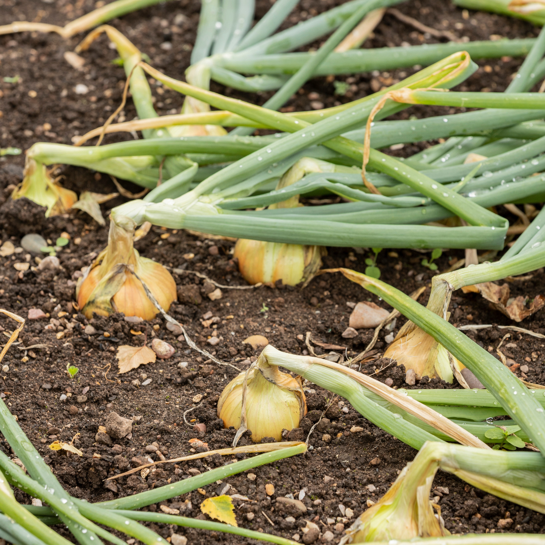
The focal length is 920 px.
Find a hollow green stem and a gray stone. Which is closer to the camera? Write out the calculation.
Hollow green stem: at (198, 481), depth ≈ 57.2 cm
Gray stone: at (367, 315), depth ≈ 74.1 cm
Compare the depths: 57.2 < 74.1
Answer: hollow green stem
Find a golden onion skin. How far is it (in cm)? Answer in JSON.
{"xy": [122, 280], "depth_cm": 73.1}
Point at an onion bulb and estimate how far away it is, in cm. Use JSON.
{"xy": [284, 254], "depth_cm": 76.1}
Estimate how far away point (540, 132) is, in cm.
77.4
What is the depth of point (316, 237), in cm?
72.2
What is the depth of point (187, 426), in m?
0.656
